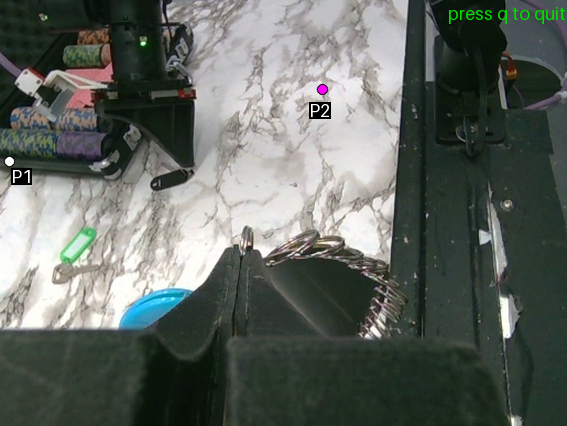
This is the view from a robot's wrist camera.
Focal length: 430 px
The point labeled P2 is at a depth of 570 mm.
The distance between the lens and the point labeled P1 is 538 mm.
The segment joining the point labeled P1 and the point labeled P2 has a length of 419 mm.
